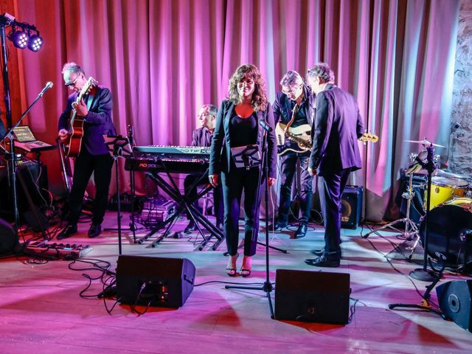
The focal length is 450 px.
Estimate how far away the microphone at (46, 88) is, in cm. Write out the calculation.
Edge pixels: (51, 81), (41, 97)
Physical size across the line of sight ≈ 15.5 cm
Apparent size = √((51 − 41)² + (97 − 81)²) = 19 px
Distance = focal length × physical size / apparent size = 450 × 15.5 / 19 = 367.1 cm
